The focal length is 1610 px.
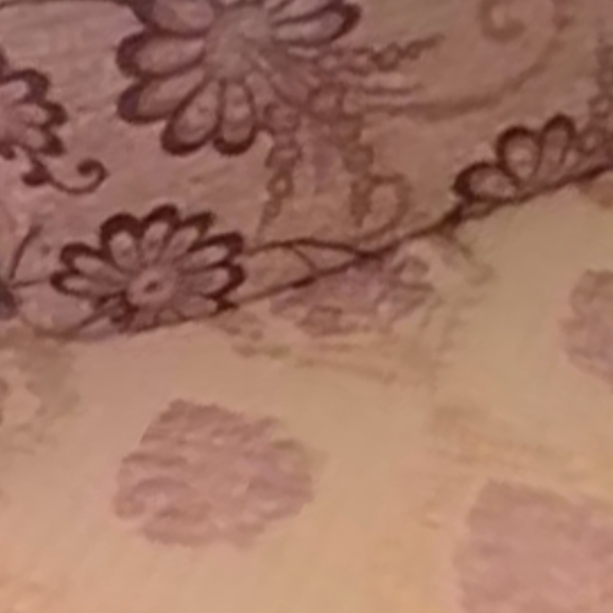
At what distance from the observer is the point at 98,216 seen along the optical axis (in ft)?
3.73

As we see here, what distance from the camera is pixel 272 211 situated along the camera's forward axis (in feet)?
3.98

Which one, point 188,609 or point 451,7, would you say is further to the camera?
point 451,7

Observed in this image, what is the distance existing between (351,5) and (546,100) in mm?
197

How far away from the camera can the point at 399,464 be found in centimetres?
107.4

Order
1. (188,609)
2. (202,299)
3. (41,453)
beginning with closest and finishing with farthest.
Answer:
(188,609) → (41,453) → (202,299)

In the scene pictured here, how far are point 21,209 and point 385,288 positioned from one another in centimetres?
28.1

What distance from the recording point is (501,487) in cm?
103.5

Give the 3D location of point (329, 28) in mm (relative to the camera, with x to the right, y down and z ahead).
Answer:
(16, -198, 1139)

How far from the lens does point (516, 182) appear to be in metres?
1.28

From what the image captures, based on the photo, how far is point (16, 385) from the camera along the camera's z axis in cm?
117.1

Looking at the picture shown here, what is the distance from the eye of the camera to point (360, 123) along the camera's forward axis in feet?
3.96

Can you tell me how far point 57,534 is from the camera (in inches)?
40.51

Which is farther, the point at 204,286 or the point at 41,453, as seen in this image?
the point at 204,286

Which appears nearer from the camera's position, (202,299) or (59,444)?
(59,444)

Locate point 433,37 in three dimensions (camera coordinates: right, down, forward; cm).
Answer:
(9.3, -19.7, 116.9)

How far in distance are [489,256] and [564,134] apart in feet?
0.42

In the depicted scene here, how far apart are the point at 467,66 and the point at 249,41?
187mm

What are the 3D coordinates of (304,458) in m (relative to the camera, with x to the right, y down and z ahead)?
(-0.001, 0.101, 1.075)

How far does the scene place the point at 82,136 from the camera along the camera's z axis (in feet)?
3.65

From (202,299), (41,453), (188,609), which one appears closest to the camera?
(188,609)

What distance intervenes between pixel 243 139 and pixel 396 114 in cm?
12.4

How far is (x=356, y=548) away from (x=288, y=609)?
6.5 centimetres
